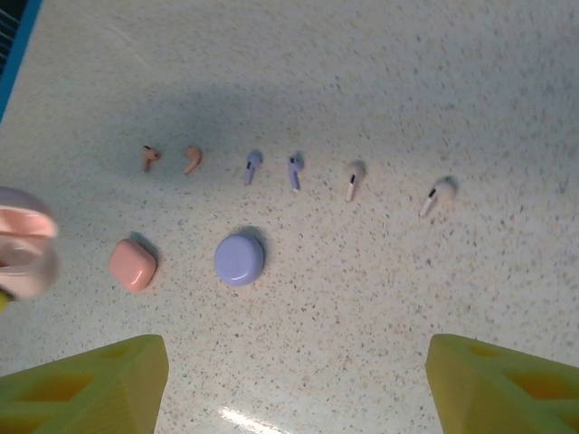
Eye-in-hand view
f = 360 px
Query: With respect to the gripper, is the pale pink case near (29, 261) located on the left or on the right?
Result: Left.
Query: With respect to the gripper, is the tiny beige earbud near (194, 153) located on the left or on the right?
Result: Left.
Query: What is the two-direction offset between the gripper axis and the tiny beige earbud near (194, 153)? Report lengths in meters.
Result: Left 0.108 m and down 0.032 m.
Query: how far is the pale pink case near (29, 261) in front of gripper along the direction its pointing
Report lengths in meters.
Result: 0.064 m.
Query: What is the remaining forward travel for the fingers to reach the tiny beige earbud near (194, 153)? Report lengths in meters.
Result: 0.309 m.
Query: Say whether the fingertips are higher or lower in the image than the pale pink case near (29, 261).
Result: Lower.
